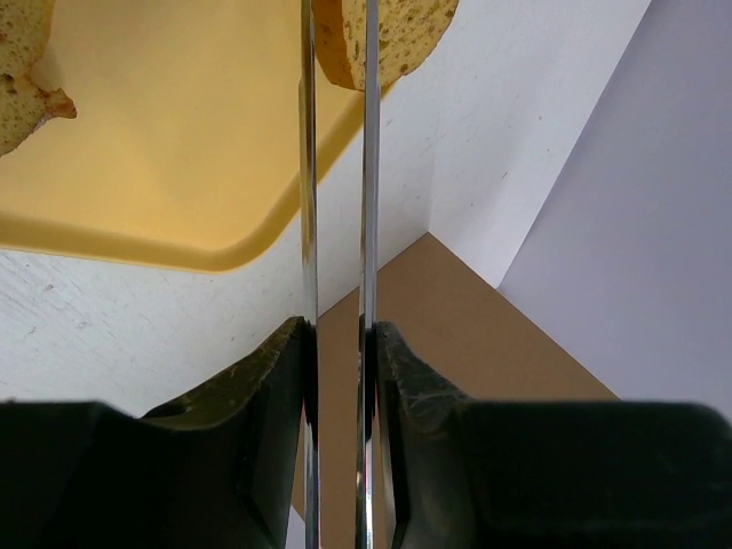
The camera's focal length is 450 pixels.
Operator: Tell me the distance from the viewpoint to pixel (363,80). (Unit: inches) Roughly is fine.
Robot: About 8in.
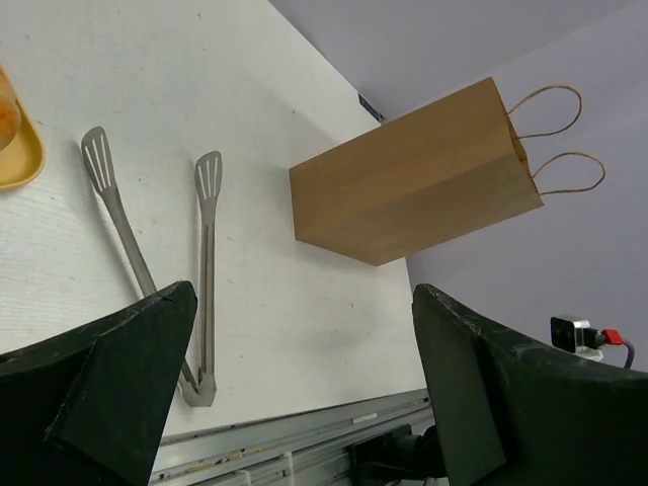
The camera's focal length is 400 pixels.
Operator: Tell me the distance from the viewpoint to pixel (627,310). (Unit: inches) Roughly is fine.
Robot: About 28in.
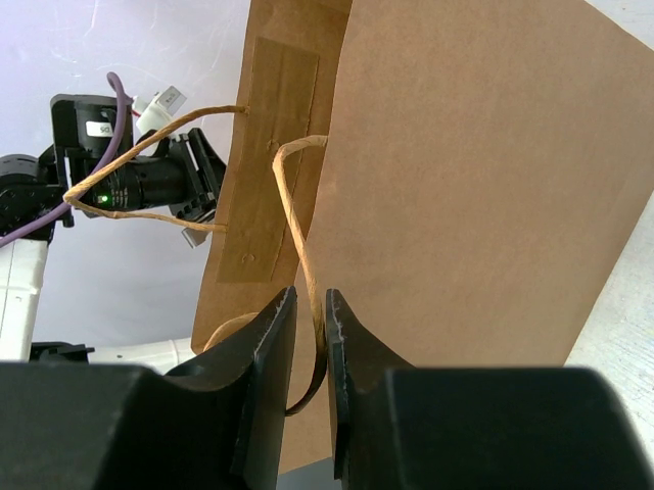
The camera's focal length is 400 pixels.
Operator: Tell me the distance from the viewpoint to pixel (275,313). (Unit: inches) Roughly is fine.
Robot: About 4in.
